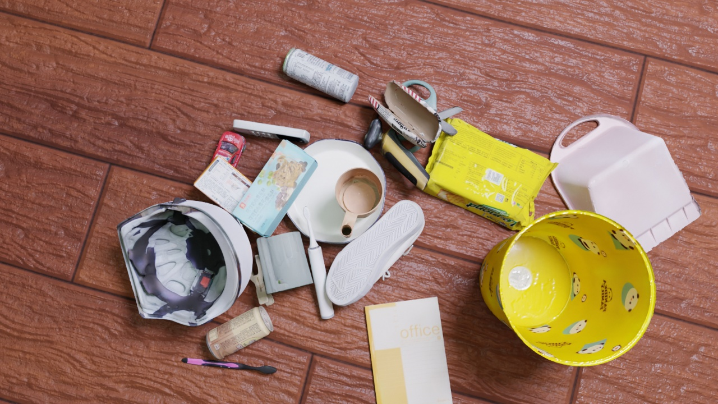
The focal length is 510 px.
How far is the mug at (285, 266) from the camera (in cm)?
96.3
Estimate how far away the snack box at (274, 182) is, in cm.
96.7
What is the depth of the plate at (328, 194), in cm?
101.3
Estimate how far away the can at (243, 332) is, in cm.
97.9
